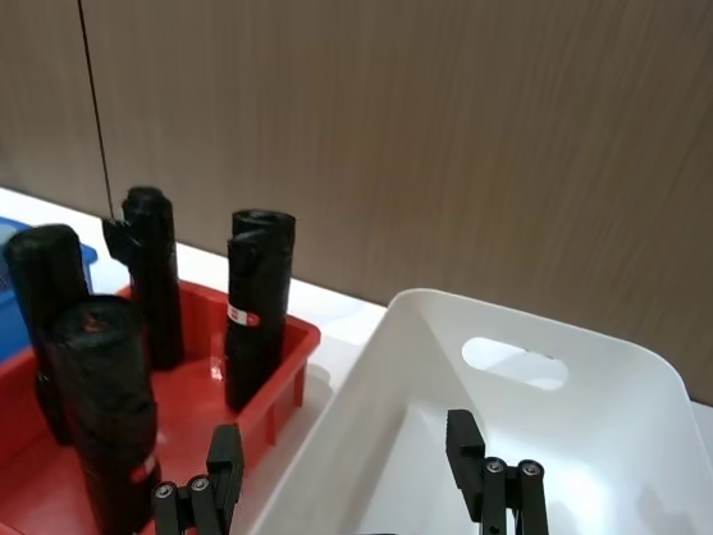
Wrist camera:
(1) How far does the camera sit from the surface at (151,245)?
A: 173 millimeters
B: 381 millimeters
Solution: B
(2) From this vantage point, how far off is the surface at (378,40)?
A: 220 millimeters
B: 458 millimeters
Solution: B
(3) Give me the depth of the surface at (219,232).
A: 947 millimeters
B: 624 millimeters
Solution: B
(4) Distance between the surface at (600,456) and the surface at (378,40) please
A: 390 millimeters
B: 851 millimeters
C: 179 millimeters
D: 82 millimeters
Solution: A
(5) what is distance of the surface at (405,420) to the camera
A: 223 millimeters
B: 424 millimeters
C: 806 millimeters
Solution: B
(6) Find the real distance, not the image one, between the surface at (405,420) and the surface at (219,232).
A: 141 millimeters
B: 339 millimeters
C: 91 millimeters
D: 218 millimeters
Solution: B
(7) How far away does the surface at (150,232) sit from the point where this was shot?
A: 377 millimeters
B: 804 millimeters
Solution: A
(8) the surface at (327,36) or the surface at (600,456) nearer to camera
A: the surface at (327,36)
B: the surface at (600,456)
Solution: B
